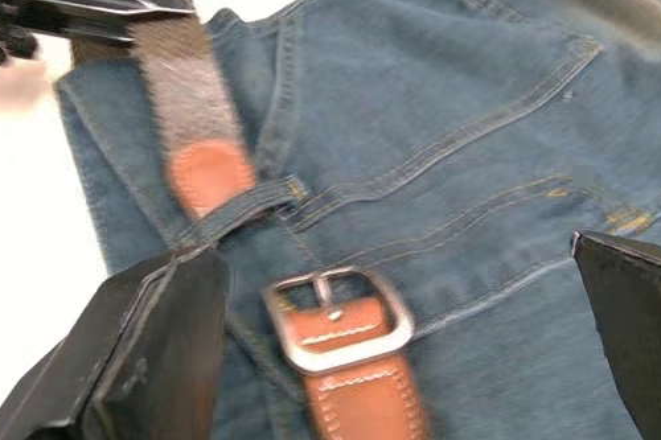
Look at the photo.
How wide is the buckle seen at x=310, y=361, so I know how far to open the claw? I need it in inches. Format: JSON

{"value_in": 1.7}

So how far away from us is the buckle seen at x=310, y=361 in this picture? I need it in inches. Format: JSON

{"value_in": 6.4}

